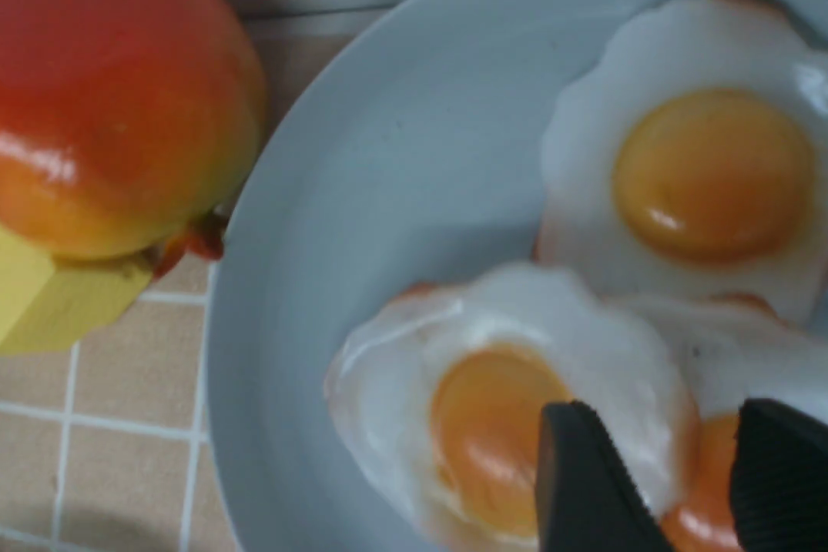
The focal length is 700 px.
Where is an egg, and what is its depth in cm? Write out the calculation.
Position in the image: (486, 349)
Endpoints: (351, 453), (675, 365)
Size in the image = sqrt((675 - 351)^2 + (453 - 365)^2) = 336 px
Physical size: about 8.3 cm
Depth = focal length * physical size / size in the image = 700 * 8.3 / 336 = 17.3 cm
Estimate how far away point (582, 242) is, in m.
0.161
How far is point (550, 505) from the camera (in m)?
0.088
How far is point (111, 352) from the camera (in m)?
0.223
